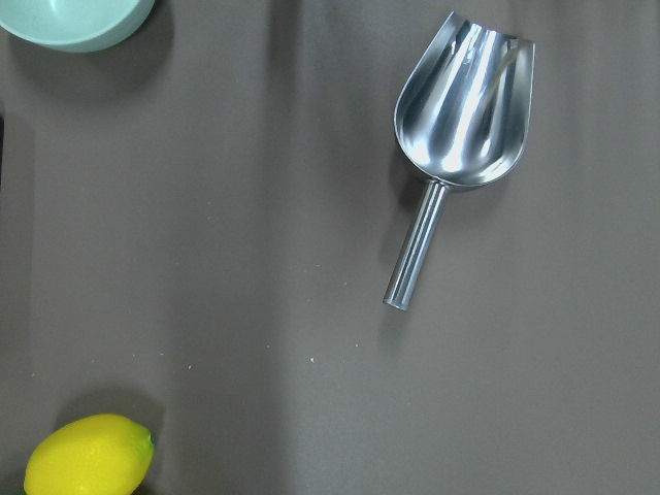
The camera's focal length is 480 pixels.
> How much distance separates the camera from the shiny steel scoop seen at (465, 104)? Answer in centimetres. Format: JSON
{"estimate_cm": 36.7}
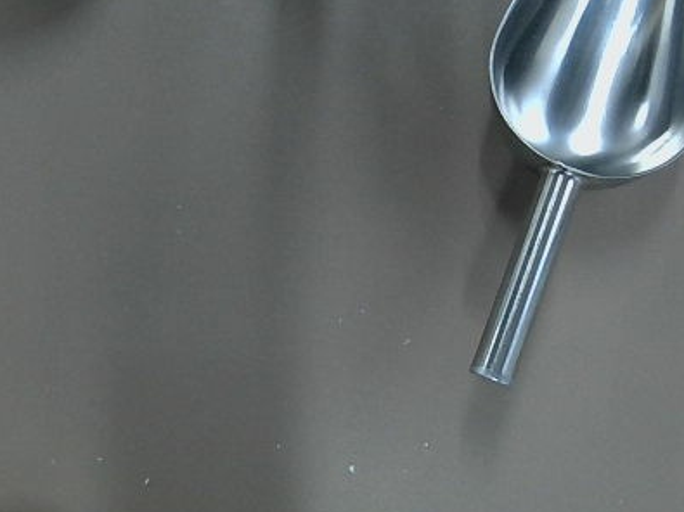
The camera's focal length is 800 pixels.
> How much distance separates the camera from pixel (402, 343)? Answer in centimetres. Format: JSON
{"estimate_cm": 38.2}
